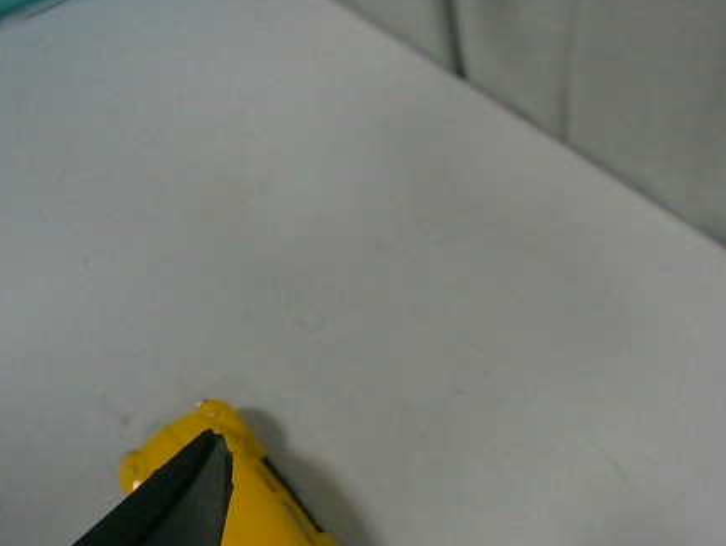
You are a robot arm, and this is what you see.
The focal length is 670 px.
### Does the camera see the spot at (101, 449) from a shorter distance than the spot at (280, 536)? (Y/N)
N.

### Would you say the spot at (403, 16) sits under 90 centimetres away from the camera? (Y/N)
Y.

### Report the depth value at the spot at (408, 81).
Maybe 41.1 centimetres.

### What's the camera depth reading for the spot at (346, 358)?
I'd estimate 29.3 centimetres.

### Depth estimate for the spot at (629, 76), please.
Roughly 28.2 centimetres.

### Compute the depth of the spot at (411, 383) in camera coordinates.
I'd estimate 28.2 centimetres.

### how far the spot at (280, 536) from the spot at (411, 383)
The distance is about 8.7 centimetres.

